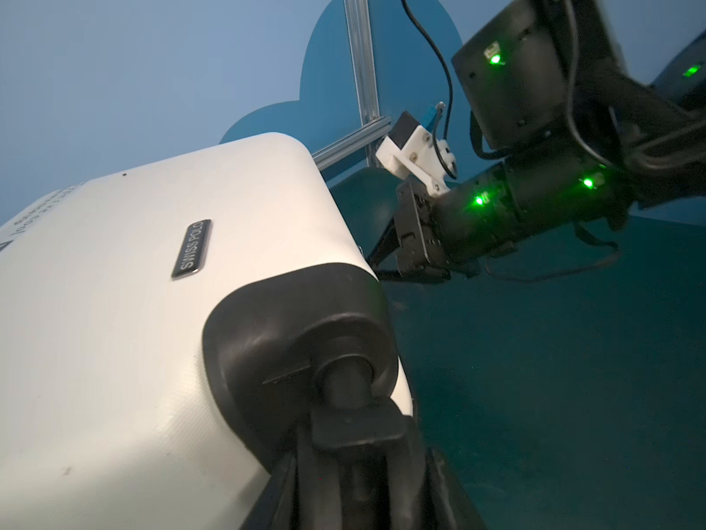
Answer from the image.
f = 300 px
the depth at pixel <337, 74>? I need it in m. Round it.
0.61 m.
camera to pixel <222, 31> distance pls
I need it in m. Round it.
0.47 m.
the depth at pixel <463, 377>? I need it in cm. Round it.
30 cm.
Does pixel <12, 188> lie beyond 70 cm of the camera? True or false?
False.
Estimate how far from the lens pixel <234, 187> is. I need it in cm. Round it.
19 cm.
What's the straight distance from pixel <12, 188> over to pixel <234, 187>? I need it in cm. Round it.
39 cm.
